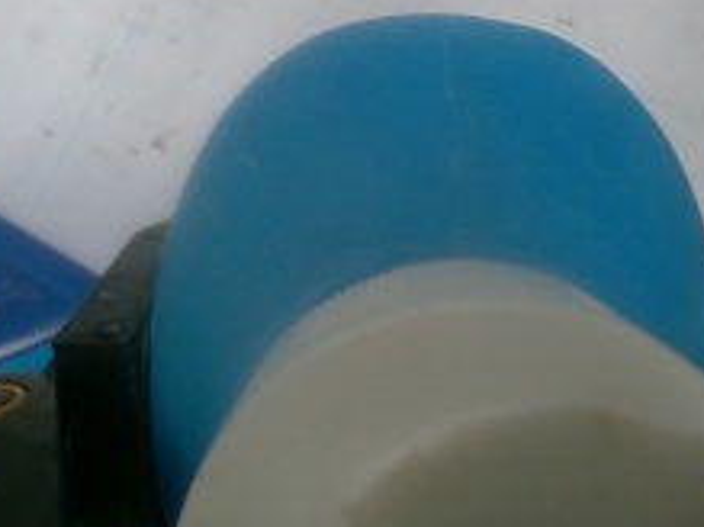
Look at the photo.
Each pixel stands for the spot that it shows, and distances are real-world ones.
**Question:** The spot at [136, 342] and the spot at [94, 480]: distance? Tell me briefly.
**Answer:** I get 1.8 cm.

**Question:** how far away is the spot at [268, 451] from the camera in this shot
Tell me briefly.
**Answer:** Its depth is about 6.1 cm.

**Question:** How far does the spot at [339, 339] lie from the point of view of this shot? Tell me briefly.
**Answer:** The depth is 6.5 cm.

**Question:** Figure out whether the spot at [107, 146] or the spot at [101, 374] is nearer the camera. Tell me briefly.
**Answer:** The spot at [101, 374] sits closer.

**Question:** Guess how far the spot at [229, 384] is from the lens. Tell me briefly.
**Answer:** About 8.3 cm from the camera.

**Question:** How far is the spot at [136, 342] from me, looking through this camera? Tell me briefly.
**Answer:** The spot at [136, 342] sits about 8.8 cm away.

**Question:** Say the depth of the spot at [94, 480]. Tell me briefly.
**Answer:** The depth is 8.7 cm.

